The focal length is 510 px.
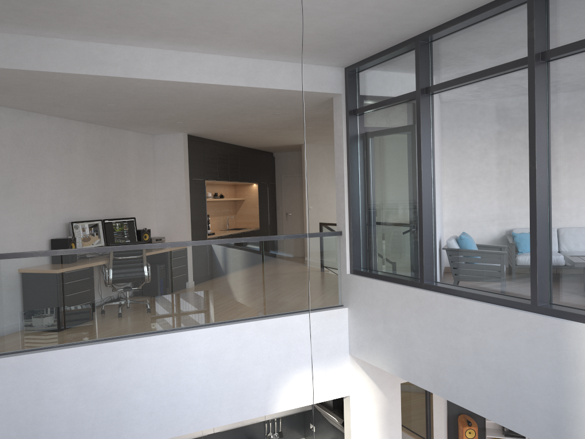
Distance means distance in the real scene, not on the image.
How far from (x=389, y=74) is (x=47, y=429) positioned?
477 cm

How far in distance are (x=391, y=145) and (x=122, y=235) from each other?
179 inches

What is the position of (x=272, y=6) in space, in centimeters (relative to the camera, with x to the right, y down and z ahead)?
(-15, -166, 397)

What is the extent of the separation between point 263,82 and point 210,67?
59 cm

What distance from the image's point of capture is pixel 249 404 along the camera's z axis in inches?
216

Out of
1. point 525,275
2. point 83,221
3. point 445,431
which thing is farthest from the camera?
point 445,431

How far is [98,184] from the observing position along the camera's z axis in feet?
25.0

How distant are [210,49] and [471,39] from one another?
2451 millimetres

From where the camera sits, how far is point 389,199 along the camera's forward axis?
548cm

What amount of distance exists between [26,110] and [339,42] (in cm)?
405

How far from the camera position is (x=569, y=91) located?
11.8 ft

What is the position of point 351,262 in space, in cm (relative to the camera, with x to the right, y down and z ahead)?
(69, 51, 598)

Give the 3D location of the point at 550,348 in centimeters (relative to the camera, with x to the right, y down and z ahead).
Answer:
(184, 92, 364)

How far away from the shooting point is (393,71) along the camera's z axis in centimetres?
532

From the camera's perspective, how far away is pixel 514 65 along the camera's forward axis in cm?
391

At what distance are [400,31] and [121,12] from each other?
2.43 meters

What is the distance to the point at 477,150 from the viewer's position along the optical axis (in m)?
4.37

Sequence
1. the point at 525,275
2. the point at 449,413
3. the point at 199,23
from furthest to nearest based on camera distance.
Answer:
the point at 449,413 → the point at 199,23 → the point at 525,275

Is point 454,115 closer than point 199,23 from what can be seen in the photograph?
No

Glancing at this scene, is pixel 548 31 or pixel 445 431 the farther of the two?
pixel 445 431

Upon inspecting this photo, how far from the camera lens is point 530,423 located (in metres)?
3.81

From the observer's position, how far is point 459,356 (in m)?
4.43

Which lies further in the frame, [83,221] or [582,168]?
[83,221]
